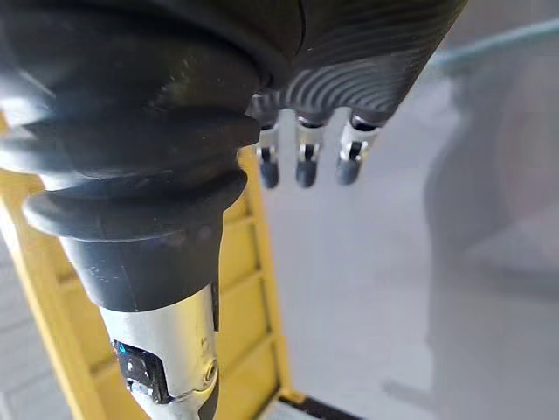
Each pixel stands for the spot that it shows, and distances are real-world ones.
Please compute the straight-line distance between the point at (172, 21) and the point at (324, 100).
About 49 millimeters

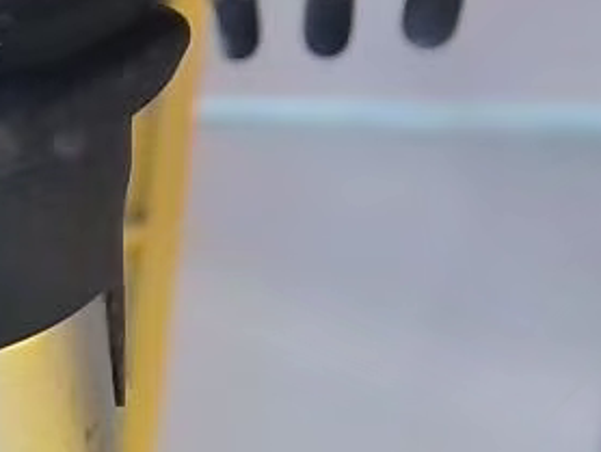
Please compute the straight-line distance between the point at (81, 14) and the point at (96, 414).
About 51 millimeters

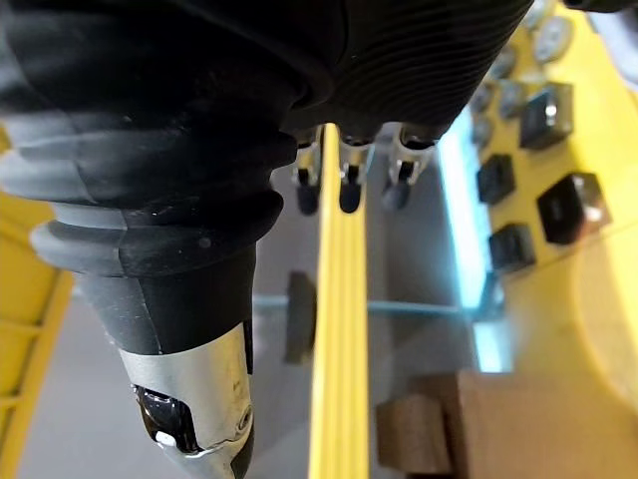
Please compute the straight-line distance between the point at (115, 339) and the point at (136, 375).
About 12 millimeters

